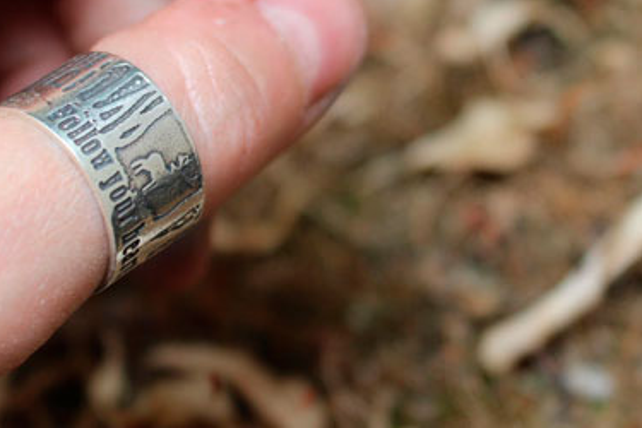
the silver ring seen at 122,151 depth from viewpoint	13.9 cm
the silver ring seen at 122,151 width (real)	1.1 cm
